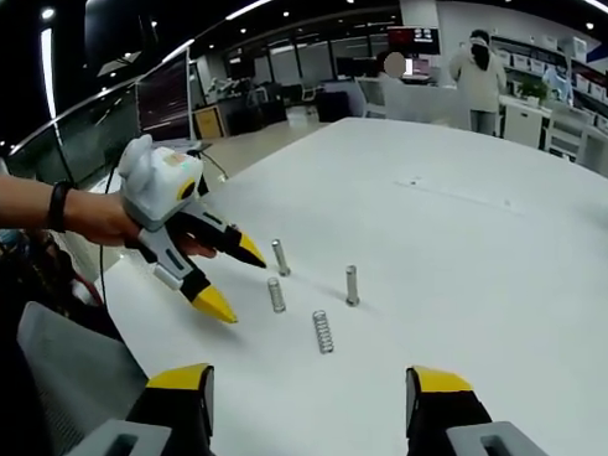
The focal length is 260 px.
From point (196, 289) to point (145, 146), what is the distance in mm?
145

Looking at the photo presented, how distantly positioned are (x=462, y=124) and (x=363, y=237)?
3.652 ft

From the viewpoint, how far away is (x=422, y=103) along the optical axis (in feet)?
3.691

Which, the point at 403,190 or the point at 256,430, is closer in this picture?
the point at 256,430

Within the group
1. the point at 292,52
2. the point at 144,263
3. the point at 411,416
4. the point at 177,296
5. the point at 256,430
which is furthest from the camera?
the point at 292,52

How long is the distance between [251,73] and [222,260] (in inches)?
227.35

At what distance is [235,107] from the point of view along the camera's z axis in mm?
4723

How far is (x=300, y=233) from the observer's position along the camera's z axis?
0.451 meters

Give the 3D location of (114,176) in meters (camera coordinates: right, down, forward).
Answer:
(-0.532, -0.162, 0.592)

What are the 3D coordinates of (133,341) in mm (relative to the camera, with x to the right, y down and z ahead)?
(-260, 163, 307)

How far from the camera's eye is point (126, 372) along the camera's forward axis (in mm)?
267

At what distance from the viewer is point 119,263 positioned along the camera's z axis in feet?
1.624

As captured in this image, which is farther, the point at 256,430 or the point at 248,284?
the point at 248,284

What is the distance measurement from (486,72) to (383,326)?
246.4 cm

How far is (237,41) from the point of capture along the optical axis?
4664 millimetres

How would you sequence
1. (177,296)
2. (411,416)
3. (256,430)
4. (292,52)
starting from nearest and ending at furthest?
(411,416), (256,430), (177,296), (292,52)

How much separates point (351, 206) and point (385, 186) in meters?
0.108

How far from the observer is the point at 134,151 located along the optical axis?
192 mm

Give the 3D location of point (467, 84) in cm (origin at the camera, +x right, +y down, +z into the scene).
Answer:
(141.3, -130.6, 172.5)

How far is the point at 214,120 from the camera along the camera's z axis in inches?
186.14

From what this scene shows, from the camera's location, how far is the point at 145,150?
0.199m

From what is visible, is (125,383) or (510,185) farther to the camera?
(510,185)

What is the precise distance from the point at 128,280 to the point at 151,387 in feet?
1.543
